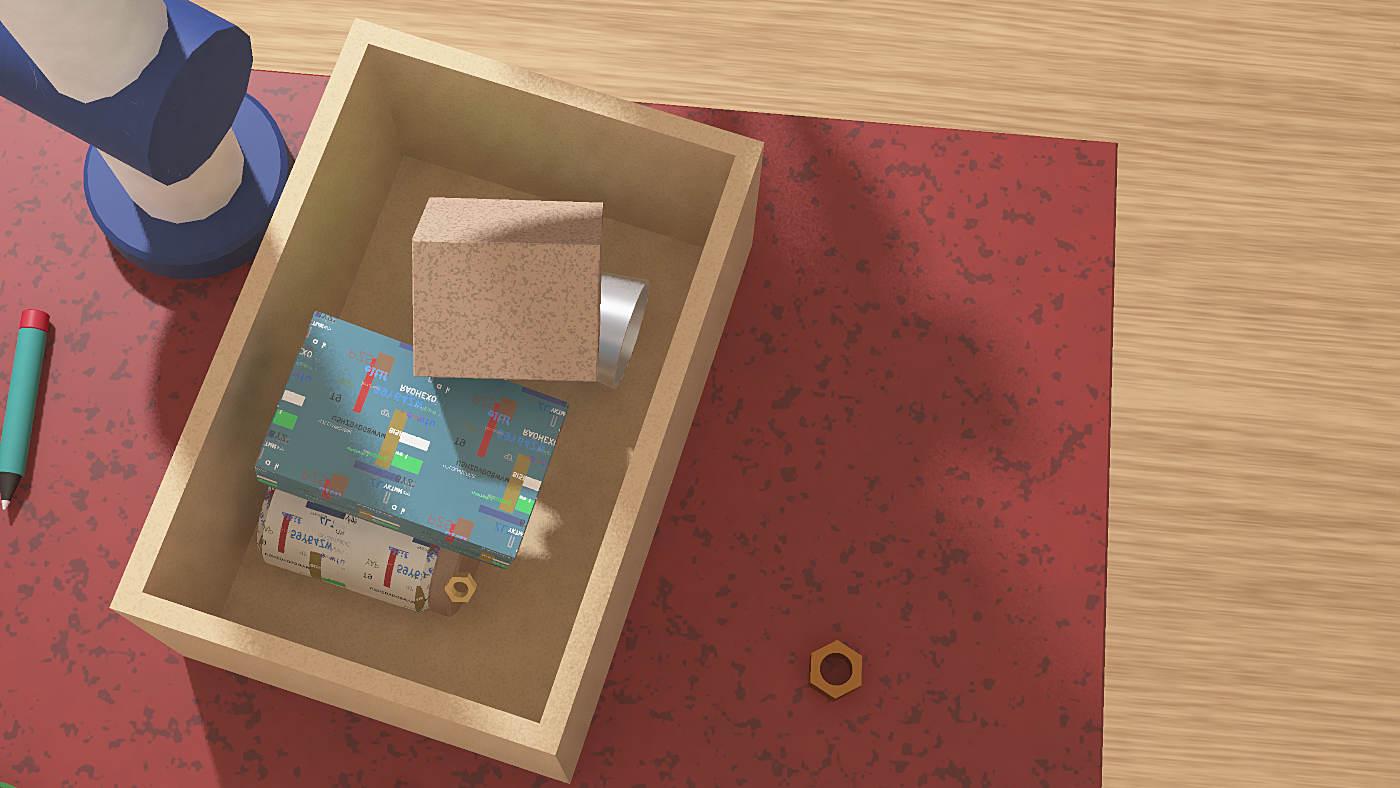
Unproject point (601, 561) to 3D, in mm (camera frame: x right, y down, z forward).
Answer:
(-55, 93, 1079)

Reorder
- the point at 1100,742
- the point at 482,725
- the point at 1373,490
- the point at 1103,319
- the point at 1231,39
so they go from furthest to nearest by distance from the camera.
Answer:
the point at 1231,39 > the point at 1373,490 > the point at 1103,319 > the point at 1100,742 > the point at 482,725

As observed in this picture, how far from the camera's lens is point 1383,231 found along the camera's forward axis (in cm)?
231.5

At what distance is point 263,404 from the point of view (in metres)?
1.19

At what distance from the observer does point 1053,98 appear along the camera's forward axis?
7.733ft

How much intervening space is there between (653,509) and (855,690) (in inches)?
7.02

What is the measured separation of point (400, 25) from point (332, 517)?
1317 mm

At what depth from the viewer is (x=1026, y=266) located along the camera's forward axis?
51.78 inches

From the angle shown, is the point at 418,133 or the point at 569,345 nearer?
the point at 569,345

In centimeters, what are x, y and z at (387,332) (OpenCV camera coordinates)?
(-20.9, -4.1, 129.1)

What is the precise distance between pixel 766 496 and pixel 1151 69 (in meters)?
1.30

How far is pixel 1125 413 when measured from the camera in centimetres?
224.4

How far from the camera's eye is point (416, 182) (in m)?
1.32

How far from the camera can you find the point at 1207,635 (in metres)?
2.17

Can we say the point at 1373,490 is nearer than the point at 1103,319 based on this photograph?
No

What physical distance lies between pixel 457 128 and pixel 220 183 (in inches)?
6.23

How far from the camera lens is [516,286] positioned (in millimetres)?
1064

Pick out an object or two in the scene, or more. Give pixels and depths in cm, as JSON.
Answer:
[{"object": "nut", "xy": [848, 658], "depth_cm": 122.0}]
